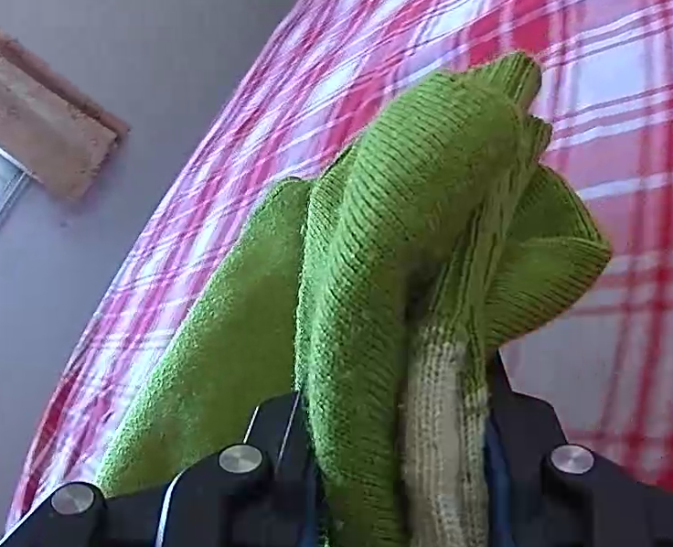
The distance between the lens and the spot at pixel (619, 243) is 19.4cm.
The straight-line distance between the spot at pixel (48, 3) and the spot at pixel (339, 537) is 200.7cm.
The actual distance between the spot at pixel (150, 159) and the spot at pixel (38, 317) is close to 62.6cm.
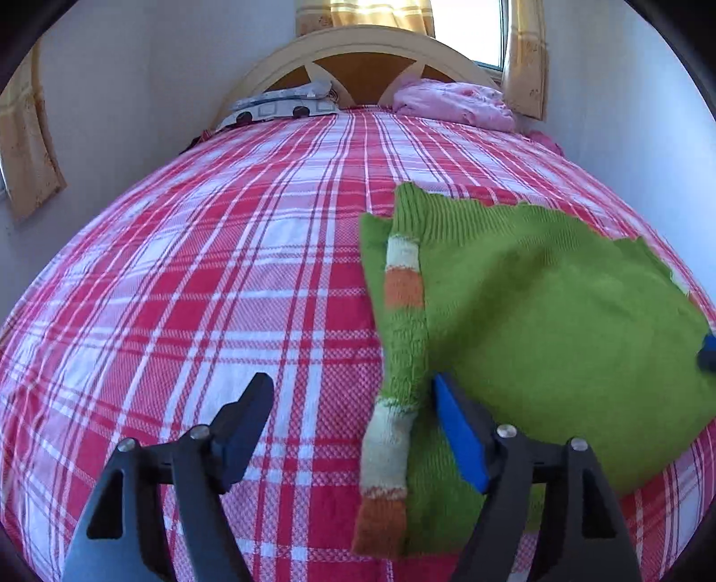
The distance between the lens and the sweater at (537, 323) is 14.0cm.
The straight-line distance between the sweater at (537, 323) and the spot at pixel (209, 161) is 71.2cm.
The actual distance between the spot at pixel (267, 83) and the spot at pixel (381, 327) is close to 169.2cm.
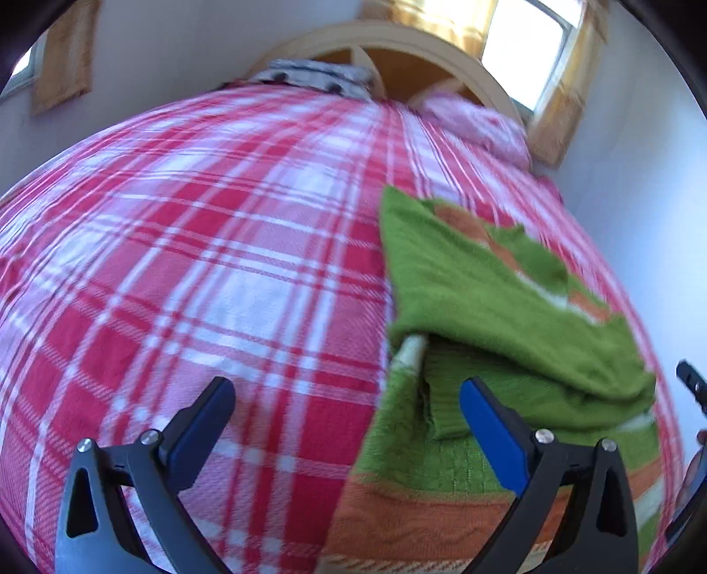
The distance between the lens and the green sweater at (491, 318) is 15.2cm.
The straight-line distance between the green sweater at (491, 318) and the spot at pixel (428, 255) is 6.1cm.
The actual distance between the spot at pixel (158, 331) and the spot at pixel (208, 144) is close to 28.9cm.
